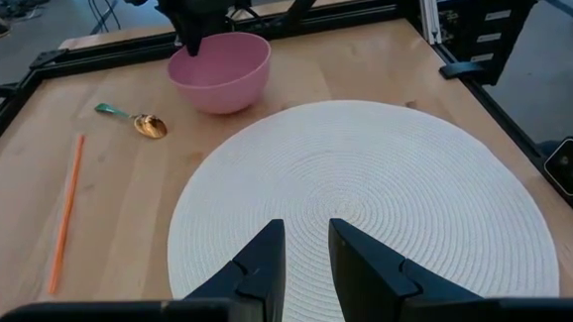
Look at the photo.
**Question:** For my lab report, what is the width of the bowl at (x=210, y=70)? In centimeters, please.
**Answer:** 14.4cm

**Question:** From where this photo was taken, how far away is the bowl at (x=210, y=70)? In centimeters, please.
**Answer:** 51.1cm

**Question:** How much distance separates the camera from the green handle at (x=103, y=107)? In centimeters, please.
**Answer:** 53.1cm

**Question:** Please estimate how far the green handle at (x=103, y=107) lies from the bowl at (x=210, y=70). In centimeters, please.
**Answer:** 19.1cm

